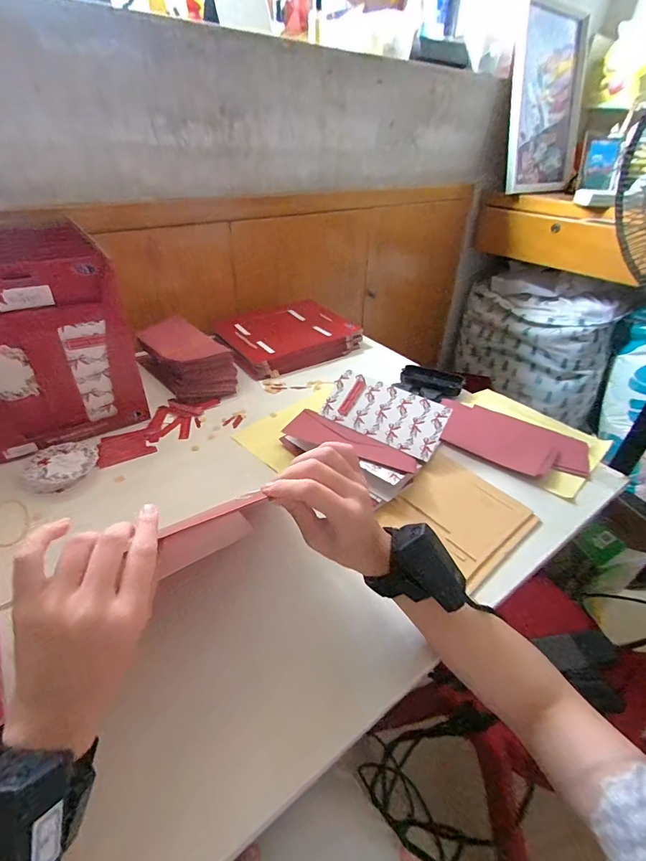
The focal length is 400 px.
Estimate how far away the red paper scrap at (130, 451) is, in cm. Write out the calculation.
Opposite edges: (98, 455), (156, 438)
Actual size ≈ 8.6 cm
Apparent size = √((156 - 98)² + (455 - 438)²) = 60 px
Distance from the camera = focal length × actual size / apparent size = 400 × 8.6 / 60 = 57.3 cm
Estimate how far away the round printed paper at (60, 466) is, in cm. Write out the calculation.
Opposite edges: (22, 476), (98, 460)
Actual size ≈ 10.0 cm
Apparent size = √((98 - 22)² + (476 - 460)²) = 78 px
Distance from the camera = focal length × actual size / apparent size = 400 × 10.0 / 78 = 51.3 cm
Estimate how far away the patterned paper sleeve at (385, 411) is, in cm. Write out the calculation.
Opposite edges: (334, 388), (440, 437)
Actual size ≈ 17.2 cm
Apparent size = √((440 - 334)² + (437 - 388)²) = 117 px
Distance from the camera = focal length × actual size / apparent size = 400 × 17.2 / 117 = 58.8 cm
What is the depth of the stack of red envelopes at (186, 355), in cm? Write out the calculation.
Opposite edges: (153, 325), (226, 397)
Actual size ≈ 18.5 cm
Apparent size = √((226 - 153)² + (397 - 325)²) = 103 px
Distance from the camera = focal length × actual size / apparent size = 400 × 18.5 / 103 = 71.8 cm
